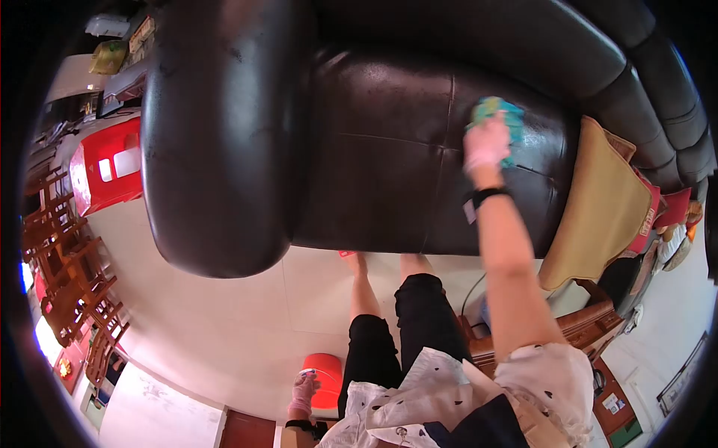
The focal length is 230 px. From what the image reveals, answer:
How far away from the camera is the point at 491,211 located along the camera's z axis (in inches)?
14.52

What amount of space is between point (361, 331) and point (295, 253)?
0.473 m

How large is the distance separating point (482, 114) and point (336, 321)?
1.153 meters

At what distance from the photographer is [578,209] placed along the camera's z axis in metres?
0.492

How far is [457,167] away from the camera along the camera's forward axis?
0.508 metres

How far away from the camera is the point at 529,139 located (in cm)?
46.3

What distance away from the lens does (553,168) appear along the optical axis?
506 mm

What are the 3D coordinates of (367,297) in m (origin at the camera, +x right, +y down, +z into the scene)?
(-0.018, 0.256, 0.811)

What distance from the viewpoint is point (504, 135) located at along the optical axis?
1.364 feet

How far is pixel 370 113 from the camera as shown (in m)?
0.444

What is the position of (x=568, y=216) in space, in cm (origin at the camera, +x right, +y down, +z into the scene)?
(60.0, -3.2, 51.7)

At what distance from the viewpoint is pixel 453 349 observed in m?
0.435

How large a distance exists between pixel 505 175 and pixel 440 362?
1.518 feet

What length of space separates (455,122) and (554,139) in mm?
335

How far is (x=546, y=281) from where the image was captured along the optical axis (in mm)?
620

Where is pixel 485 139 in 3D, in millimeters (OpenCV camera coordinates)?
(230, -180, 408)
